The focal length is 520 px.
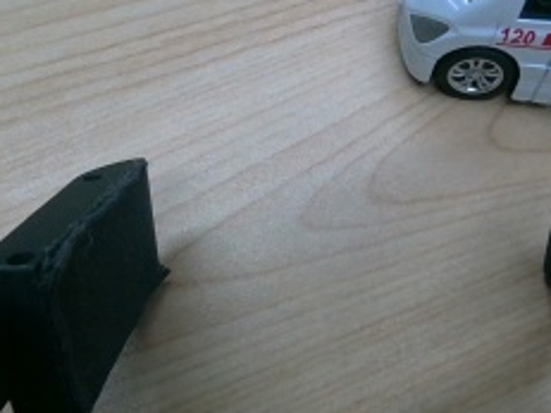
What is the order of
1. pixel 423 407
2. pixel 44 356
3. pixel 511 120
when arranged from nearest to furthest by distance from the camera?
pixel 44 356
pixel 423 407
pixel 511 120

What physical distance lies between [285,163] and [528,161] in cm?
5.3

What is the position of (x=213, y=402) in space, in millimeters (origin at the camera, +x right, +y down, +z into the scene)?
(-11, 35, 94)

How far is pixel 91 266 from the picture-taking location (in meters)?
0.072

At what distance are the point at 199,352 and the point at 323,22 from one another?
83 millimetres

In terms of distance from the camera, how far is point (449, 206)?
105mm

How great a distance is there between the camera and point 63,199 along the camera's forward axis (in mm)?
80

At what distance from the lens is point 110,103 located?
0.123m

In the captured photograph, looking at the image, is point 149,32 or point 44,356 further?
point 149,32

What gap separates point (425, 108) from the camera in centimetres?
11.5

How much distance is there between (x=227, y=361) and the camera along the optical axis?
0.317 ft

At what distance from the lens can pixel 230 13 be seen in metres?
0.131

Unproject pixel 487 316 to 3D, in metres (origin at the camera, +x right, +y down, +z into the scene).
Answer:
(0.041, 0.021, 0.095)

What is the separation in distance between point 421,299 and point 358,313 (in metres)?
0.012

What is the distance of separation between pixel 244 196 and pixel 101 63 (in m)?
0.051

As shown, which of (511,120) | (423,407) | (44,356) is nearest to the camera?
(44,356)

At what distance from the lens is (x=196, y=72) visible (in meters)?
0.124

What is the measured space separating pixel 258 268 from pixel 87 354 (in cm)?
4.0

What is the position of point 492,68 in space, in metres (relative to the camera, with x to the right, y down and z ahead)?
(0.046, -0.029, 0.105)

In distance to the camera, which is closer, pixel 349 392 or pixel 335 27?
pixel 349 392

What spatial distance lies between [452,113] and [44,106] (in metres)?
0.093

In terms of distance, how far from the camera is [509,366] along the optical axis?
0.091 m

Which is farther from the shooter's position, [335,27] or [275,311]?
[335,27]
